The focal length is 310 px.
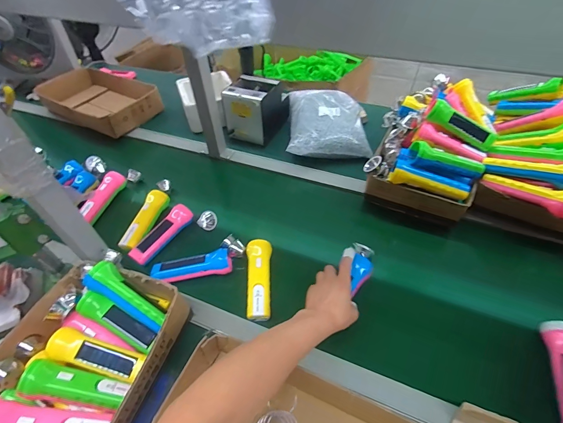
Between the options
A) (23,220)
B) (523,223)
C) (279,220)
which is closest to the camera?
(23,220)

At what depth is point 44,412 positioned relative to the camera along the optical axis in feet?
1.37

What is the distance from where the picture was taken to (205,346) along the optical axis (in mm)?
475

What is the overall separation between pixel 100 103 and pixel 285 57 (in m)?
0.97

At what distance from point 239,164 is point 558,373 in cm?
80.1

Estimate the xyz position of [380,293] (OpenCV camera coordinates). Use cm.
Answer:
(28.3, 23.6, 89.0)

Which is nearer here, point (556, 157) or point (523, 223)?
point (556, 157)

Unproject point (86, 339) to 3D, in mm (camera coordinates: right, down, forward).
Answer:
(-304, 198, 472)

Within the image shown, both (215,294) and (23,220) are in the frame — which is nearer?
(23,220)

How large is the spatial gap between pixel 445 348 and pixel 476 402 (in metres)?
0.12

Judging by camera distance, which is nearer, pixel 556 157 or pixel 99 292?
pixel 99 292

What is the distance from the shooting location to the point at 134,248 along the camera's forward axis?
655mm

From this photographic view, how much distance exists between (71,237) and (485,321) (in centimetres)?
82.1

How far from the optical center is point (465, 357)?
67.1 cm

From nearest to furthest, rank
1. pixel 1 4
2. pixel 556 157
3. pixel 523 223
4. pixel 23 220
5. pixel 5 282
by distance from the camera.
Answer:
pixel 1 4
pixel 23 220
pixel 5 282
pixel 556 157
pixel 523 223

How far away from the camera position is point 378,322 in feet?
2.85

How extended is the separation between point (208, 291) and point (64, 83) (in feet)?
3.42

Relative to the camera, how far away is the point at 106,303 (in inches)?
20.21

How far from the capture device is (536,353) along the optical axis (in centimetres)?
54.7

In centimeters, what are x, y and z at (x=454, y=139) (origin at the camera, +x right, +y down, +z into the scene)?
(38.2, -15.8, 69.7)

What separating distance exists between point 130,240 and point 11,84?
1147mm

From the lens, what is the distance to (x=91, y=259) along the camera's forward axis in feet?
1.81

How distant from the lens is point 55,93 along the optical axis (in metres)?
1.13
